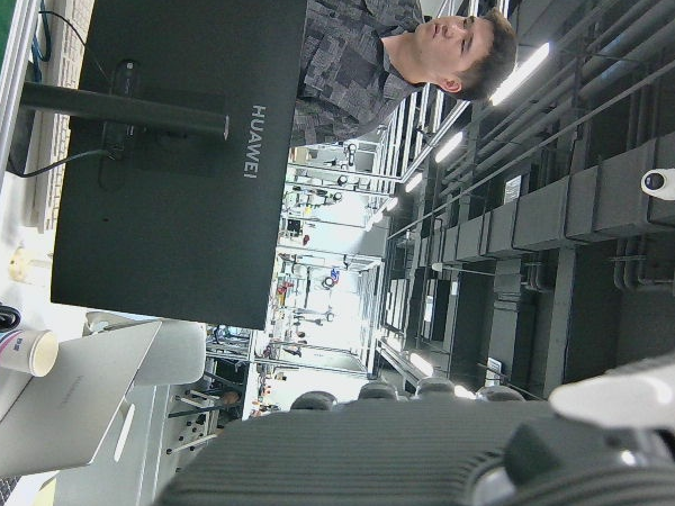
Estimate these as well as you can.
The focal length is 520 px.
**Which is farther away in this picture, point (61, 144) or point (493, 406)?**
point (61, 144)

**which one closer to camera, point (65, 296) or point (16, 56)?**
point (16, 56)

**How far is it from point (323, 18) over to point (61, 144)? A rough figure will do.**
about 66 centimetres

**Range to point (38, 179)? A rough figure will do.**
about 81 centimetres

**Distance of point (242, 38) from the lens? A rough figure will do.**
about 74 centimetres

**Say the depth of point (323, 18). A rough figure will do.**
about 120 centimetres

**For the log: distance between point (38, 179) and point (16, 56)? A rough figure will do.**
about 52 centimetres

